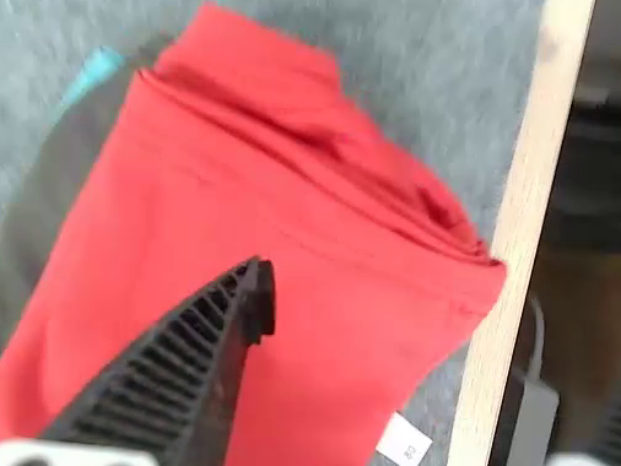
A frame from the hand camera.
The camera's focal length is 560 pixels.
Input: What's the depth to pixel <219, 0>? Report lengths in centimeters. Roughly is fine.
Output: around 27 centimeters
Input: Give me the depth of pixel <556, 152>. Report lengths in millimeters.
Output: around 267 millimeters
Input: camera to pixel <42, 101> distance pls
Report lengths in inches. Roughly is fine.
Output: around 11 inches
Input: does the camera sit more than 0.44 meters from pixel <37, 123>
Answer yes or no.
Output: no
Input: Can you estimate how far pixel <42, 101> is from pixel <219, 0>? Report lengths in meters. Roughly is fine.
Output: around 0.10 meters
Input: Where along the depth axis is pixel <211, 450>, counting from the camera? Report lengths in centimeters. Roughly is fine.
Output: around 10 centimeters
